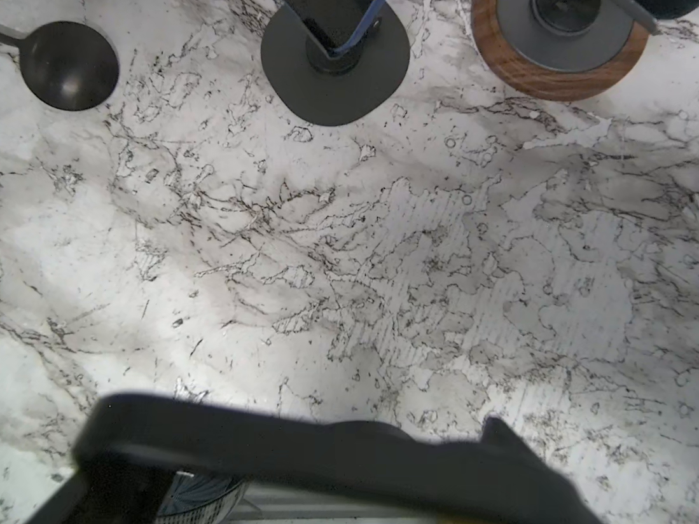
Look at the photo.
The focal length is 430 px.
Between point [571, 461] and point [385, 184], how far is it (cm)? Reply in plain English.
About 15.5 cm.

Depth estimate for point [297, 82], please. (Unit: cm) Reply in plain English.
It's about 24.0 cm away.

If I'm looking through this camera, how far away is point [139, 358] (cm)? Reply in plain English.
The camera is 23.3 cm from point [139, 358].

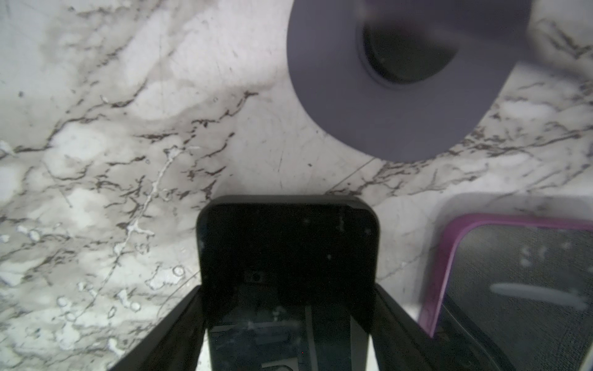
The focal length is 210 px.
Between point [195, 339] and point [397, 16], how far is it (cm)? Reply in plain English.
About 13.2 cm.

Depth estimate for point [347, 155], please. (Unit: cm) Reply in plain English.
It's about 7.7 cm away.

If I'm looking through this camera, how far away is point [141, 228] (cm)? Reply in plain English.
The camera is 8.5 cm from point [141, 228].

